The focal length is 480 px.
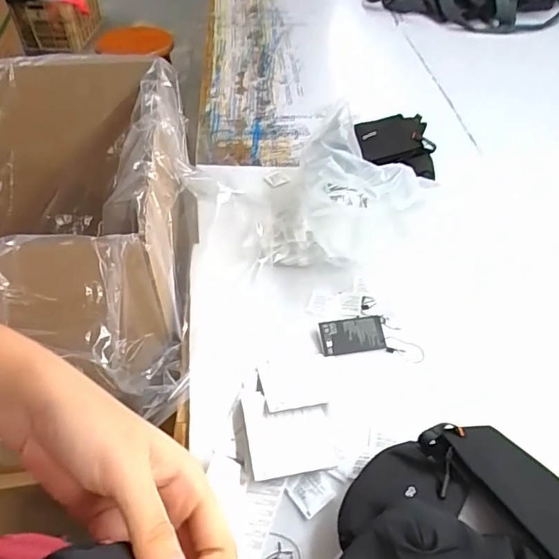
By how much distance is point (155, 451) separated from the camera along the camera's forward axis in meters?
0.234

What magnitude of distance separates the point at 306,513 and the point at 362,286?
36.3 cm

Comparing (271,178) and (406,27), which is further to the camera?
(406,27)

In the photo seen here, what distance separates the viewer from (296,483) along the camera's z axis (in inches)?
21.56

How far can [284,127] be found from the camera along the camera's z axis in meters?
1.168

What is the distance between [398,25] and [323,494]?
170.6 centimetres

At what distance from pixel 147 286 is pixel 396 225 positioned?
393 mm

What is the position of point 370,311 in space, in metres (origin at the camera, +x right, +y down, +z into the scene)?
(0.141, 0.050, 0.747)

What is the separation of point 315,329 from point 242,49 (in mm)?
1141

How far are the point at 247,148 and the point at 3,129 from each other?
50.1 centimetres

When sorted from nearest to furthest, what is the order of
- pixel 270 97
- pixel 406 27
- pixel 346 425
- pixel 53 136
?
pixel 346 425, pixel 53 136, pixel 270 97, pixel 406 27

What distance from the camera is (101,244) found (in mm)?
556

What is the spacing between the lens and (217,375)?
64.0 centimetres

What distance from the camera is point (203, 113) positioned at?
1181 mm

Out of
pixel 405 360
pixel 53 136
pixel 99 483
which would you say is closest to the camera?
pixel 99 483

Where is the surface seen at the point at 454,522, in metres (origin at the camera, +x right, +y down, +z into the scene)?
(0.169, 0.234, 0.464)

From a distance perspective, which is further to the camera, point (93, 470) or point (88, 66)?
point (88, 66)

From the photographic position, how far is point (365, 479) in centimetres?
52.3

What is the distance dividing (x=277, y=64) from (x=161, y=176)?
3.182ft

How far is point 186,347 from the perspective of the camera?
26.59 inches

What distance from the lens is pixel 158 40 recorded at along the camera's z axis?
2.250 metres

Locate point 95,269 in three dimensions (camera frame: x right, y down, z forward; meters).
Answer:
(-0.208, -0.011, 0.546)

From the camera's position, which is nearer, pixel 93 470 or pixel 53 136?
pixel 93 470
